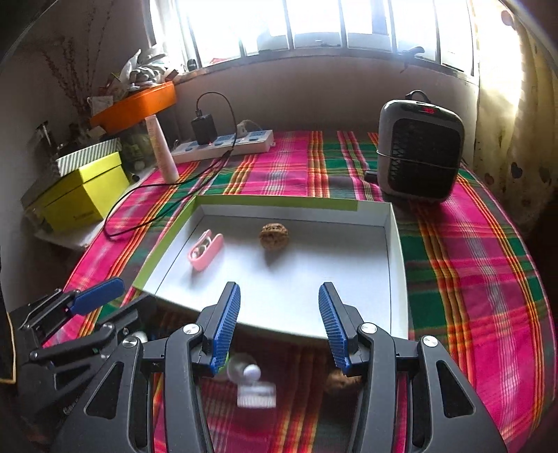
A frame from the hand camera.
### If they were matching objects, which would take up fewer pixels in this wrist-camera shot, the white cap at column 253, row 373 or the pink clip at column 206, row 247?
the pink clip

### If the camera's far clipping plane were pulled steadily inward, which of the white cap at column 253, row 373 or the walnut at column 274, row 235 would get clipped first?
the walnut

